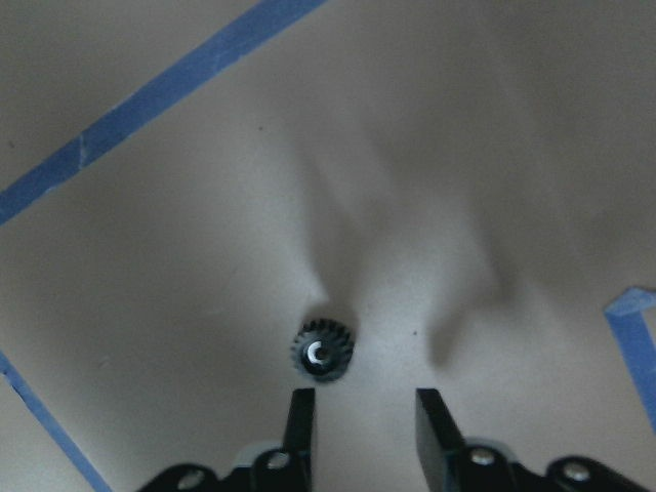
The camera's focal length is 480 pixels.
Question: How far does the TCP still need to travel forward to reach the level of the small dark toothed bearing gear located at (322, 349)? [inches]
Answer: ~0.7 in

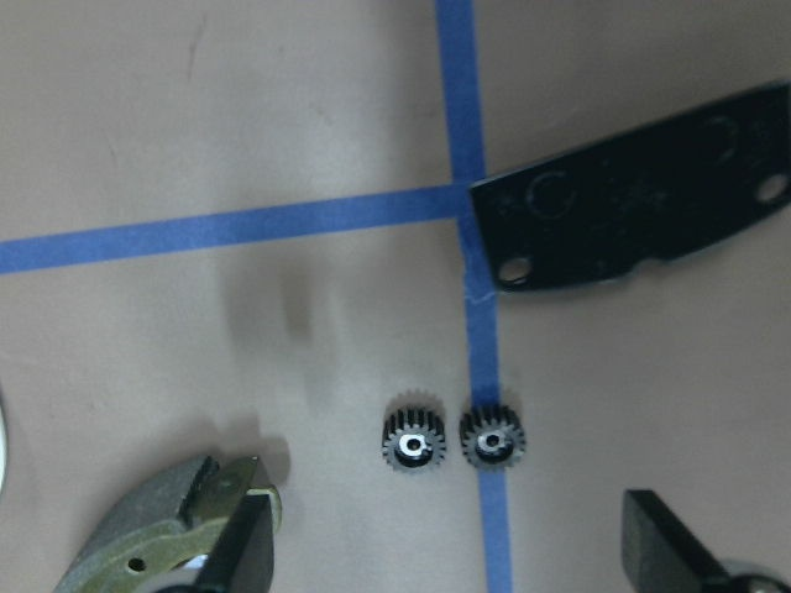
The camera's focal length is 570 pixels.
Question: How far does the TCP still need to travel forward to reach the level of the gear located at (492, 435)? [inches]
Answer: ~1.4 in

